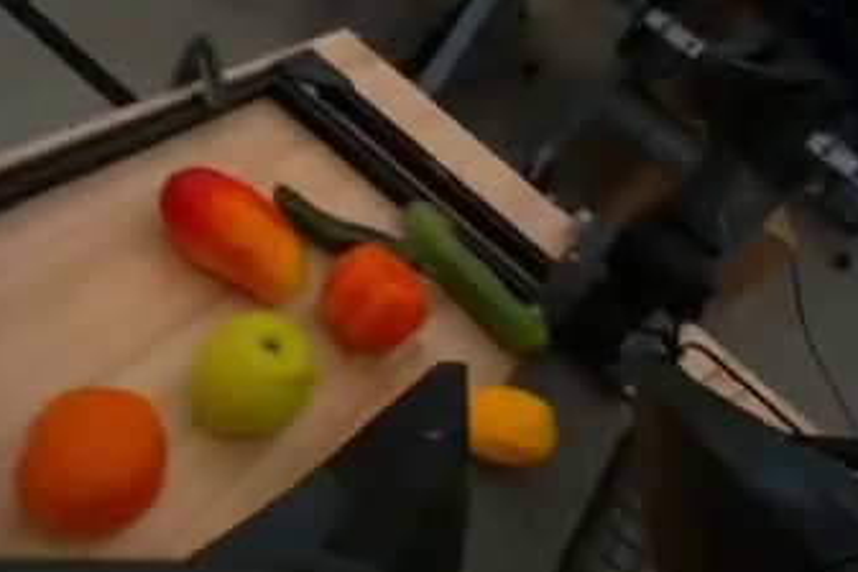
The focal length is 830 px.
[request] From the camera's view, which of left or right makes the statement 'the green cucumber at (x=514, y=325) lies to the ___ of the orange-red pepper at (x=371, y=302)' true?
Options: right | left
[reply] right
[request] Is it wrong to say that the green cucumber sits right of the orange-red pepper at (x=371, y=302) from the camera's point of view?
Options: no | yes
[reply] no
